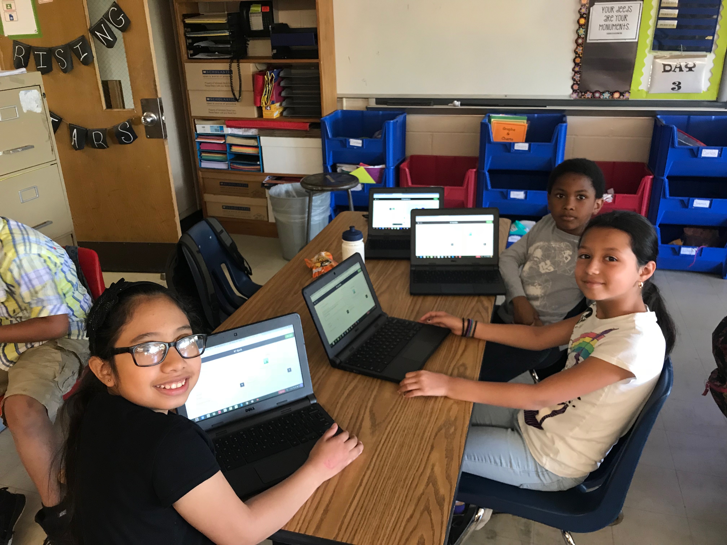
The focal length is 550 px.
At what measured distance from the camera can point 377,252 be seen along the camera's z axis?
2.19m

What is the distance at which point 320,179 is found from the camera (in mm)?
3004

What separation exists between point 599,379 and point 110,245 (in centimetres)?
359

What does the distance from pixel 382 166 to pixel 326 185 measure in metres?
1.04

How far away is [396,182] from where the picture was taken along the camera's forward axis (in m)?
4.05

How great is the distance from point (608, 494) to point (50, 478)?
1433 millimetres

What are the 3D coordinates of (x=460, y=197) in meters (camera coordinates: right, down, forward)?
(0.68, -0.53, 3.85)

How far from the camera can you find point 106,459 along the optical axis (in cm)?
88

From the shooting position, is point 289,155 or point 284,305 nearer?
point 284,305

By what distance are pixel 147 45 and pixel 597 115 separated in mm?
2929

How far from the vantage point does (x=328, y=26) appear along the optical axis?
12.8ft

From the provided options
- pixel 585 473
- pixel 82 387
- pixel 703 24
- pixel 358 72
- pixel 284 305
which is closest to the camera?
pixel 82 387

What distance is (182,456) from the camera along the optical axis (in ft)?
2.84

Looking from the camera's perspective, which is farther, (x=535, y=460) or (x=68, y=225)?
(x=68, y=225)

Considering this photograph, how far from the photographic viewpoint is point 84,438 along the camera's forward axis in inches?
36.2

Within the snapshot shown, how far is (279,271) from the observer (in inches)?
79.3

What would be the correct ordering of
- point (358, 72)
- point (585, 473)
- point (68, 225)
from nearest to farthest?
point (585, 473) < point (68, 225) < point (358, 72)

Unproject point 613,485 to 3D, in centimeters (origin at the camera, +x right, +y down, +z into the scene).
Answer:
(55, 47, 121)

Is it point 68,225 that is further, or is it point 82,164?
point 82,164

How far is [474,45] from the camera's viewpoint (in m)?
3.76

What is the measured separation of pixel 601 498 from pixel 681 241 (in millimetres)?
3056

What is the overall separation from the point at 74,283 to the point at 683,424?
240 cm

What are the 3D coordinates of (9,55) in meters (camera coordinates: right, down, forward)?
(-2.23, -1.37, 3.46)
